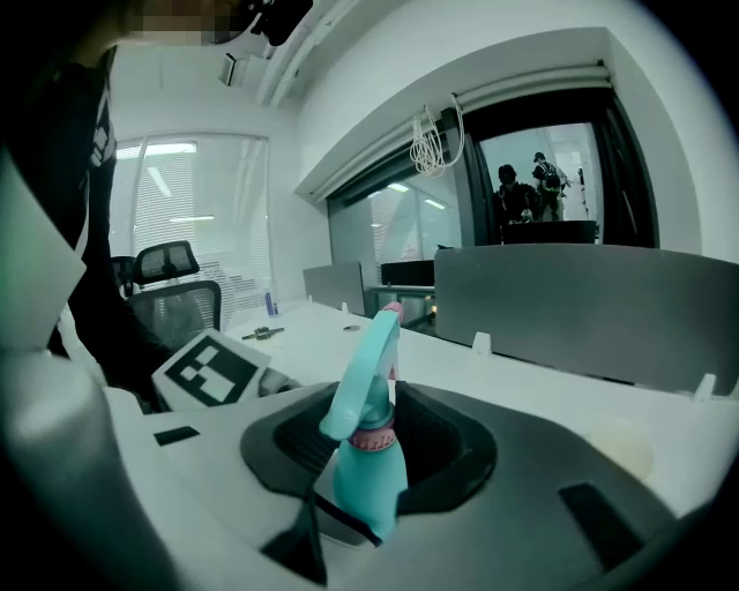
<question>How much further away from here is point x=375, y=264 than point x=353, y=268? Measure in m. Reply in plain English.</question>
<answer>Point x=375, y=264 is farther from the camera than point x=353, y=268 by 0.956 metres.</answer>
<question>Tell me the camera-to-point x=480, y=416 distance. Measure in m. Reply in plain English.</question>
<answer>Point x=480, y=416 appears at a camera distance of 0.057 metres.</answer>
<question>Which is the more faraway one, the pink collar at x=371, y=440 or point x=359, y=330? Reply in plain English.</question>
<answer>Out of the pink collar at x=371, y=440 and point x=359, y=330, the one further from the camera is point x=359, y=330.</answer>
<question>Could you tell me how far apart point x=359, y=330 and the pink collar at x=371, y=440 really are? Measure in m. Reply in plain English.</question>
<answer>The real-world distance between point x=359, y=330 and the pink collar at x=371, y=440 is approximately 0.538 metres.</answer>
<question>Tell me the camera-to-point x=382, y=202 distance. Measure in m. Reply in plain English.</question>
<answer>Point x=382, y=202 sits 1.364 metres from the camera.</answer>
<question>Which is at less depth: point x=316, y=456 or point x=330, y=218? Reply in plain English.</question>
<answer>Between point x=330, y=218 and point x=316, y=456, the nearer to the camera turns out to be point x=316, y=456.</answer>
